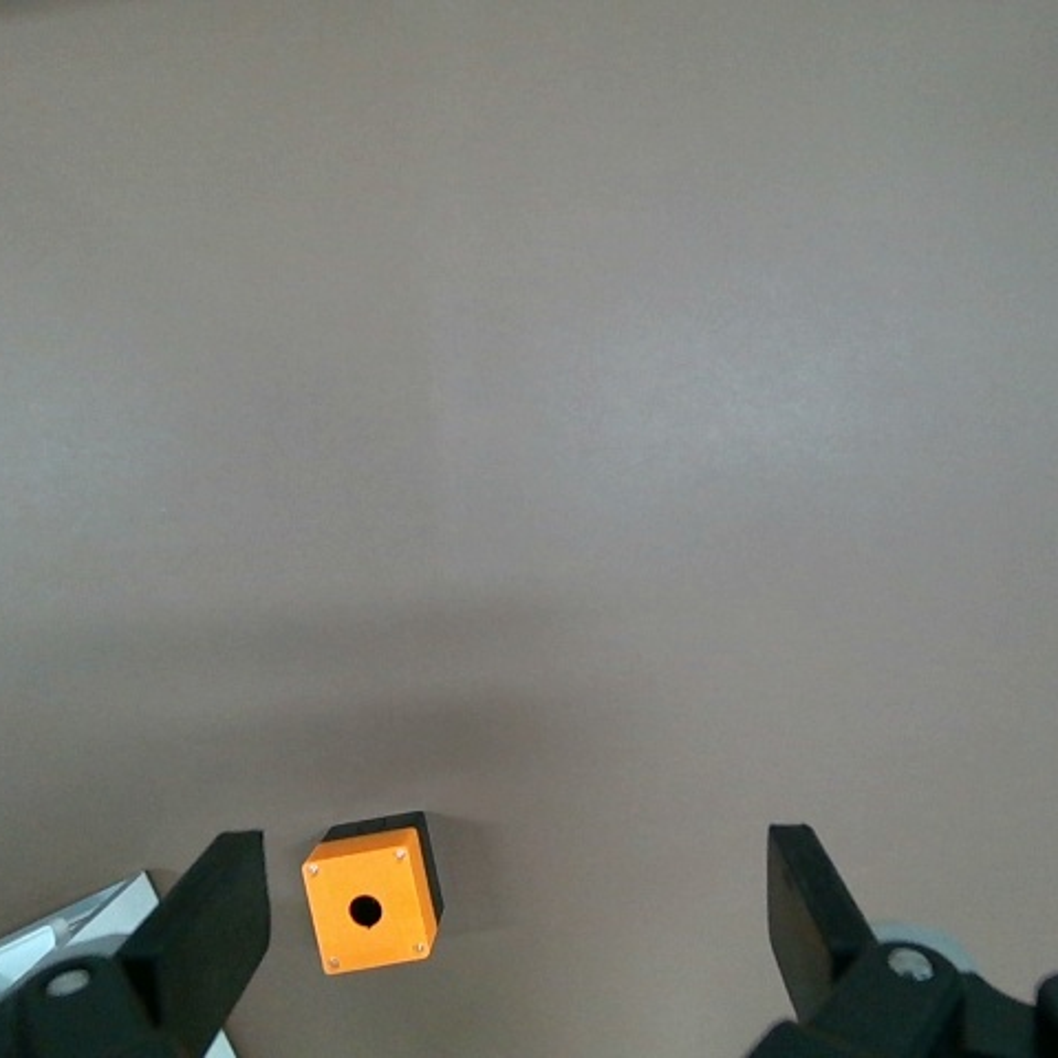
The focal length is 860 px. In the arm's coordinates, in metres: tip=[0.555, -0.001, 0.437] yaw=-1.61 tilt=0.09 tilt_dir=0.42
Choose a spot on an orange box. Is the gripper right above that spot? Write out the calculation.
Orange box: pixel (371, 876)
Going straight down, the gripper lands at: (577, 592)
Gap right in the picture ≈ -0.137 m
Gap up in the picture ≈ -0.179 m
Picture right, in the arm's axes = (cos(yaw), sin(yaw)) = (cos(-1.61), sin(-1.61)) = (-0.039, -0.999)
Picture up, in the arm's axes = (-sin(yaw), cos(yaw)) = (0.999, -0.039)
Move = gap right × picture right + gap up × picture up = -0.137 × (-0.039, -0.999) + (-0.179) × (0.999, -0.039) = (-0.173, 0.144) m
Target = tip + move = (0.555, -0.001) + (-0.173, 0.144) = (0.382, 0.143) m
Distance to move = √((-0.173)² + 0.144²) = 0.225 m
Lined up (within 0.02 m)? 0.225 ≥ 0.02, so no
